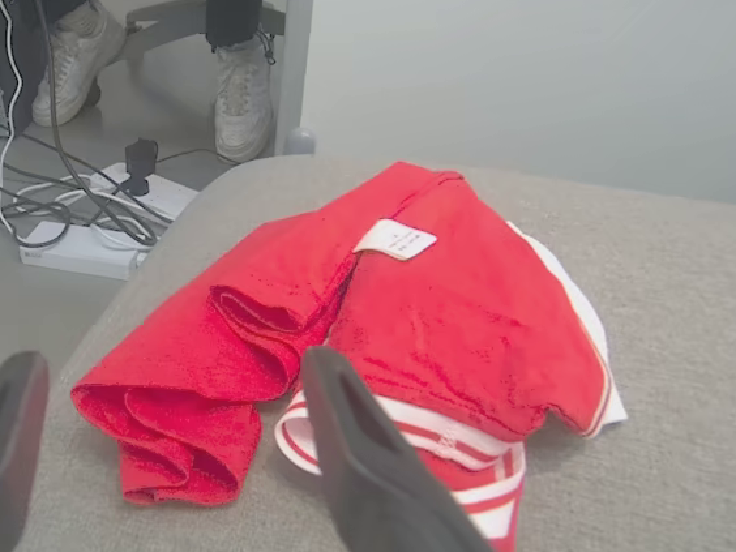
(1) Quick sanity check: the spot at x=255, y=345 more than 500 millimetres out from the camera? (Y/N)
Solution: N.
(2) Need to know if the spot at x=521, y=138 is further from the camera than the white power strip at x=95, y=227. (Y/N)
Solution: N.
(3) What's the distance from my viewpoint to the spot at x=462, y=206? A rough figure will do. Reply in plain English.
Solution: It's 336 millimetres away.
